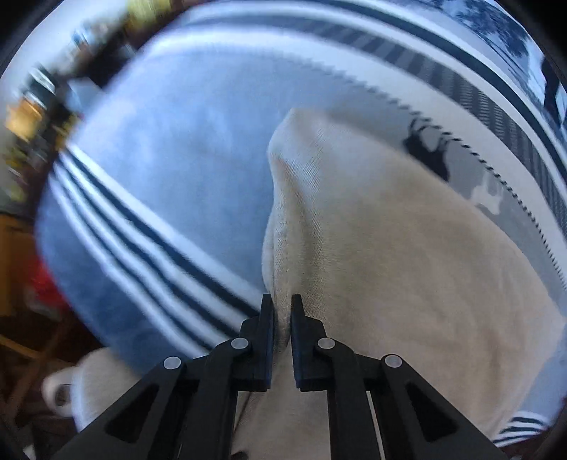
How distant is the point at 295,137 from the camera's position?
0.140 metres

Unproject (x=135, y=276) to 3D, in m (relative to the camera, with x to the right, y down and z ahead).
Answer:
(-0.136, 0.030, 0.172)

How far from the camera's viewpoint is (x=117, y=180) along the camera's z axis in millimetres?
193

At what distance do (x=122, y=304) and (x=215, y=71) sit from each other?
0.930ft

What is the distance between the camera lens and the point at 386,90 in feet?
0.540

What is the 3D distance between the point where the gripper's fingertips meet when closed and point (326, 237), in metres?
0.049

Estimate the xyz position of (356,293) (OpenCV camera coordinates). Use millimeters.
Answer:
(50, 32, 133)

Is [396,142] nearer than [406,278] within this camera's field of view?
No

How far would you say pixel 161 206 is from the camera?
176mm

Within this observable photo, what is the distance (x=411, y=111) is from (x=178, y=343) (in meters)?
0.305

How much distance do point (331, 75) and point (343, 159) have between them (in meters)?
0.123

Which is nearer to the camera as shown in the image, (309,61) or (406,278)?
(406,278)

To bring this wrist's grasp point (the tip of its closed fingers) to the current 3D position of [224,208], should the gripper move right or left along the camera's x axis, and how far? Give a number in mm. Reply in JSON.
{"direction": "left", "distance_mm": 44}

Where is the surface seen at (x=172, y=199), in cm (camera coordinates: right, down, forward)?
(-9.6, -4.0, 17.5)

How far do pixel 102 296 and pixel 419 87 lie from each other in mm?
424

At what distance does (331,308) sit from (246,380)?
8.1 cm

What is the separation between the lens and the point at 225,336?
0.153 metres

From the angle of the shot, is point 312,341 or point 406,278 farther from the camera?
point 406,278

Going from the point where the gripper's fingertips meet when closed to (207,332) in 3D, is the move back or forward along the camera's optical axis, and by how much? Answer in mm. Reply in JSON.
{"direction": "forward", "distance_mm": 26}

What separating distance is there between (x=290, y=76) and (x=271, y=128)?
0.079 m

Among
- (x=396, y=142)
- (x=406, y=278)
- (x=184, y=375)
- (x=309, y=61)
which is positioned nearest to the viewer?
(x=184, y=375)

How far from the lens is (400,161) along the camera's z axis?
141 millimetres

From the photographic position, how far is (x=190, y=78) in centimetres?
20.2

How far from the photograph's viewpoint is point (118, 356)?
0.164 metres

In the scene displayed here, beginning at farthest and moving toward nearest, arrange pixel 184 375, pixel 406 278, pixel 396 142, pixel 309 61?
pixel 309 61 > pixel 396 142 > pixel 406 278 > pixel 184 375

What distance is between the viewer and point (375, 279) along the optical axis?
134mm

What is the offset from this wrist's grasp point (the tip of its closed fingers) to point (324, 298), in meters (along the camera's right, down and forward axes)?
(0.026, -0.003, 0.000)
